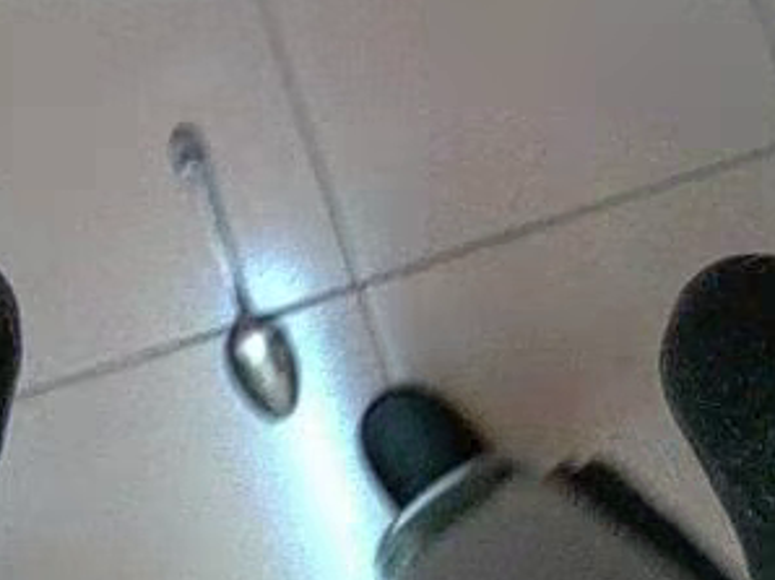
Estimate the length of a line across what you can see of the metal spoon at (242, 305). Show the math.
True size: about 19.7 cm
Edges: (182, 123), (280, 417)
Size in pixels = sqrt((280 - 182)^2 + (417 - 123)^2) = 310 px
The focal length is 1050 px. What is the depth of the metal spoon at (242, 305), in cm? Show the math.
Depth = focal length * true size / size in pixels = 1050 * 19.7 / 310 = 66.7 cm
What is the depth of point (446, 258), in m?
0.653
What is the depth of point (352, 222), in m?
0.661
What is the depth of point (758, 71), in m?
0.635
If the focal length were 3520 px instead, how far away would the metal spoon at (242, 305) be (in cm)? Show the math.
Depth = focal length * true size / size in pixels = 3520 * 19.7 / 310 = 223.7 cm
